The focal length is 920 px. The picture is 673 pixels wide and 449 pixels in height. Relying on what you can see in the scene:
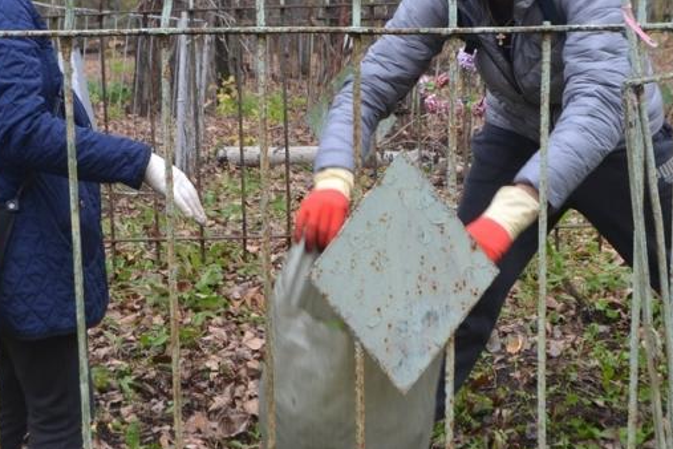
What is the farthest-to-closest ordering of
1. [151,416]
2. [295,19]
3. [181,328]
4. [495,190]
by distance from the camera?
[295,19] > [181,328] > [151,416] > [495,190]

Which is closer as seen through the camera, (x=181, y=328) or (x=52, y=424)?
(x=52, y=424)

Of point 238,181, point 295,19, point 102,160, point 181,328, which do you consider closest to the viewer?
point 102,160

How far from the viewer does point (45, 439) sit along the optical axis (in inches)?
88.6

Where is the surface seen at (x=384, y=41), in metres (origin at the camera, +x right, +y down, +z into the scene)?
(0.14, -0.53, 2.62)

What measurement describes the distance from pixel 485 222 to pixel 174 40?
14.2 ft

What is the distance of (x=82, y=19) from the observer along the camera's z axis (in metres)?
9.47

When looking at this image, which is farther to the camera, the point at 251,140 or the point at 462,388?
the point at 251,140

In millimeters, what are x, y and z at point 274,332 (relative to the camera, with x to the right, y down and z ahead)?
(-144, 246, 2130)

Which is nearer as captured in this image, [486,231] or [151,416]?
[486,231]

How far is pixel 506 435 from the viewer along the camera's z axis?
3.26 meters

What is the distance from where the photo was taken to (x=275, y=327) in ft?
7.01

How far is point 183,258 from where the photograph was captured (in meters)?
5.08

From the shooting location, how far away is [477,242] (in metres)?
2.03

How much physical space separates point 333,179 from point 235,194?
4563mm

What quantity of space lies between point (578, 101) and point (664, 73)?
258mm

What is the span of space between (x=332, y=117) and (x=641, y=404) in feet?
6.10

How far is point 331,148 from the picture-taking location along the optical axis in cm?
232

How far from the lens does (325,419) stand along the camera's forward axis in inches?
82.8

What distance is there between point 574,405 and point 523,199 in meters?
1.55

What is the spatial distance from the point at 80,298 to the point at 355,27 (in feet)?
2.87

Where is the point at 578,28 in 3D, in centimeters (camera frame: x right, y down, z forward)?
(54, -44, 202)

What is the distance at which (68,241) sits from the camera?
2243mm
